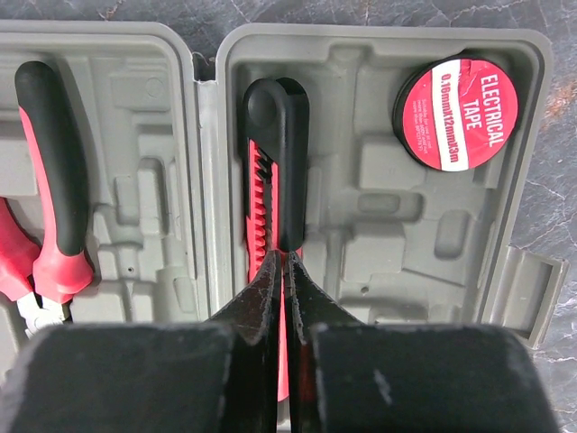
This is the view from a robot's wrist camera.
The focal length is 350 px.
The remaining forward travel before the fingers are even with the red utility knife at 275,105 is 0.033 meters.
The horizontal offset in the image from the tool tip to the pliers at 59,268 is 0.101 meters to the left.
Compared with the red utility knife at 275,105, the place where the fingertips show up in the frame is lower.
